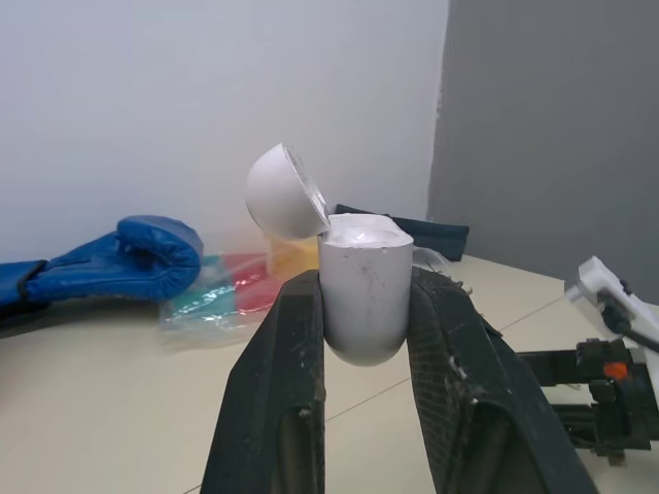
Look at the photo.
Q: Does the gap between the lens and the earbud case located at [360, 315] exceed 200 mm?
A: No.
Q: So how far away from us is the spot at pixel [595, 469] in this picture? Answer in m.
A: 0.267 m.
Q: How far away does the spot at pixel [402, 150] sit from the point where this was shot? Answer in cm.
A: 93.3 cm.
